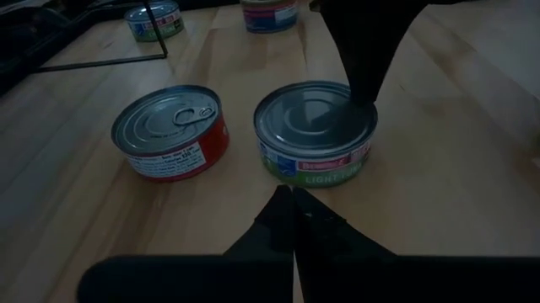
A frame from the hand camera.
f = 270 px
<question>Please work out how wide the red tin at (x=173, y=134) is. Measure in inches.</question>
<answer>Roughly 3.0 inches</answer>
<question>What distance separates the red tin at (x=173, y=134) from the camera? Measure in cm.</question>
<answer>Roughly 19.9 centimeters</answer>
